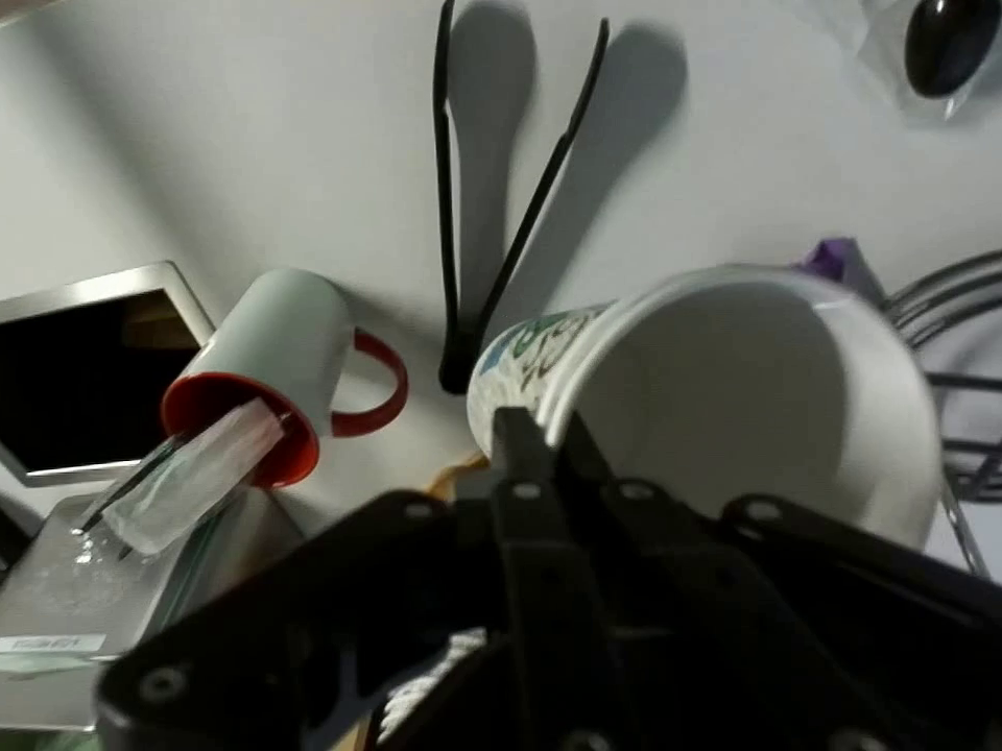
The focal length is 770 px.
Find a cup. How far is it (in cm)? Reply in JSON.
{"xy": [271, 358], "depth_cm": 40.1}
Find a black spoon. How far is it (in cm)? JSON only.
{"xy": [945, 69], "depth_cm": 30.7}
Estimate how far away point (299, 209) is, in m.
0.447
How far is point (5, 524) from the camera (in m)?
0.728
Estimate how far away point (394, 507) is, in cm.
12.1
